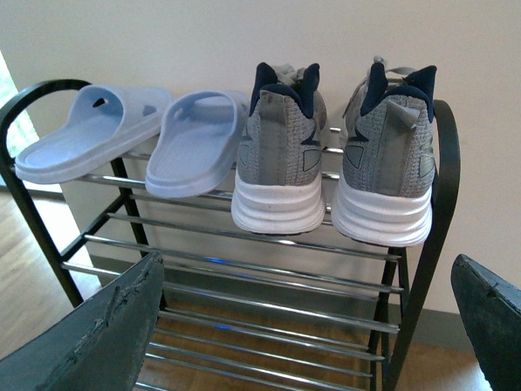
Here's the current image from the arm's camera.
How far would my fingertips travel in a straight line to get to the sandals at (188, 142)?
About 12.7 in.
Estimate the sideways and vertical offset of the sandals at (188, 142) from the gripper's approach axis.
Left by 4.4 in and down by 3.4 in.
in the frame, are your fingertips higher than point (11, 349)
Yes.
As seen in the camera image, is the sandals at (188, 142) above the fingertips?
Yes.
